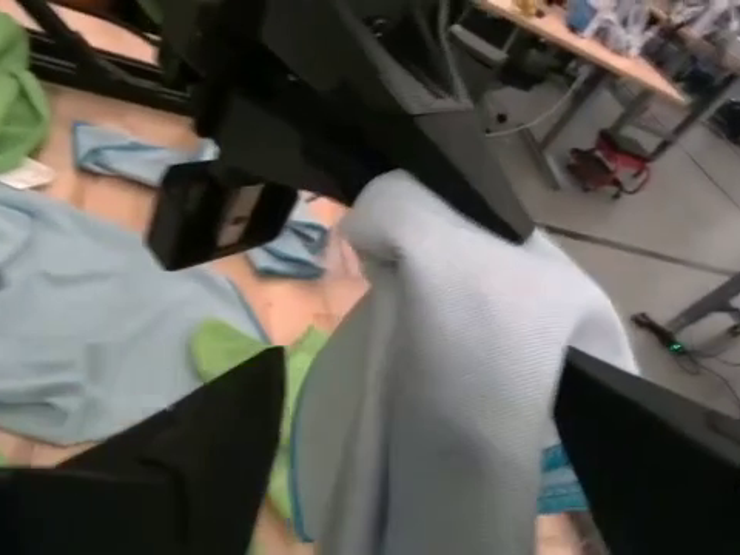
Estimate how far from the lens the hanging cloth at 457,355 is. Reply in plain English.
The hanging cloth at 457,355 sits about 0.09 meters away.
Estimate how far from the lens the spot at pixel 651,487 is. Reply in plain English.
The spot at pixel 651,487 sits about 0.07 meters away.
Estimate how far from the lens the spot at pixel 594,219 is. Reply in plain English.
The spot at pixel 594,219 sits about 3.34 meters away.
Estimate how far from the lens the spot at pixel 659,349 is. Reply in plain English.
The spot at pixel 659,349 sits about 2.66 meters away.
